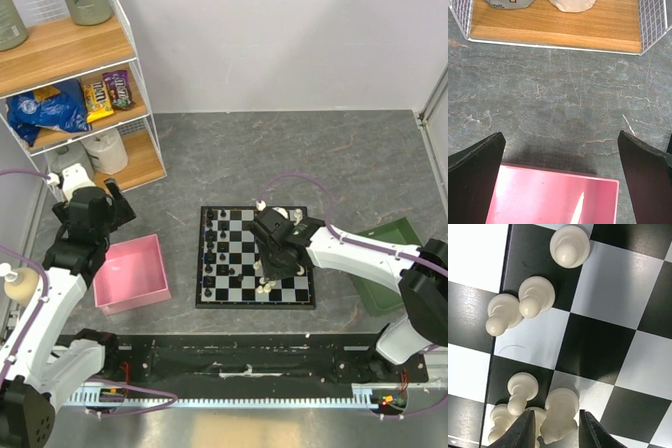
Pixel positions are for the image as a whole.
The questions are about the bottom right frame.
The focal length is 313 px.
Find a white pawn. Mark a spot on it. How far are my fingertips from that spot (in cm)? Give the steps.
Where the fingertips would meet: pixel (556, 419), depth ≈ 14.9 cm
White pawn: pixel (560, 414), depth ≈ 15.5 cm
Forward = object depth − fingertip depth = 15.5 − 14.9 = 0.6 cm
Right of the fingertips ≈ 0.2 cm
Down from the fingertips ≈ -0.2 cm
Total distance = √(forward² + right² + down²) = √(0.6² + 0.2² + (-0.2)²) = 0.7 cm
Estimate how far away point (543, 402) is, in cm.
16.9
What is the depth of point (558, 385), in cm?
16.3
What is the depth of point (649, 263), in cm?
12.8
